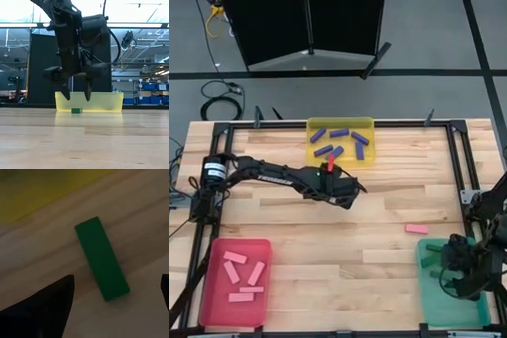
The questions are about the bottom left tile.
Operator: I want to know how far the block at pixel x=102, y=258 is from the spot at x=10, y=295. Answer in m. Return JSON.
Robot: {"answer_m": 0.105}
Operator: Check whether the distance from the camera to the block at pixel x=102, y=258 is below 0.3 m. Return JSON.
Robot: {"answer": true}
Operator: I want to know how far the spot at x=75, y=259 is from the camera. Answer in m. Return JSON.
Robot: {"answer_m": 0.160}
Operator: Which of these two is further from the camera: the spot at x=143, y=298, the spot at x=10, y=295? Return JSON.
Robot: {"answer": "spot at x=10, y=295"}
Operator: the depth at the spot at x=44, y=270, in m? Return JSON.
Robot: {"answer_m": 0.165}
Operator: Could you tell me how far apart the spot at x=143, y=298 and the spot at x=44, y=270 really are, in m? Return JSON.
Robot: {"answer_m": 0.105}
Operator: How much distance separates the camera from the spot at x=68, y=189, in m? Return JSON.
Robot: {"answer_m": 0.165}
